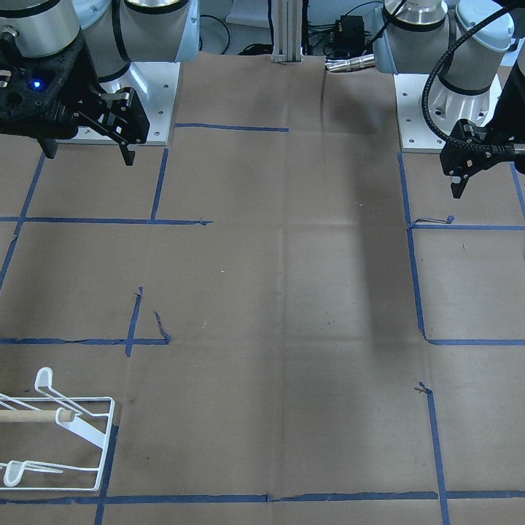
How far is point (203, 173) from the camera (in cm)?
102.9
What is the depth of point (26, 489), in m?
0.721
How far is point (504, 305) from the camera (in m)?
0.908
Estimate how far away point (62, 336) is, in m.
0.840
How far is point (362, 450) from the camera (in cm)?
77.2
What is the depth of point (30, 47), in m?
0.437
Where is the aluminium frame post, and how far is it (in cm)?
(286, 14), 109.0 cm
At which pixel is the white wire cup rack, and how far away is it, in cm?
(44, 456), 74.8 cm
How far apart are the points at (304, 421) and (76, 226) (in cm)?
55.5
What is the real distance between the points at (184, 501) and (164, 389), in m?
0.170
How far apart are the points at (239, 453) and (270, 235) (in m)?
0.390
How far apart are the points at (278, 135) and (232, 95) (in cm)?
15.9
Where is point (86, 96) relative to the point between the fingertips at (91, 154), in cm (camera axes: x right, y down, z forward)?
3.8, -3.8, -9.6
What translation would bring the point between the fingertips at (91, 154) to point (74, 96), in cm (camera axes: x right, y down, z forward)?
3.7, -3.1, -11.7
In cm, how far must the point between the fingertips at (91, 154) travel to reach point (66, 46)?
17.7
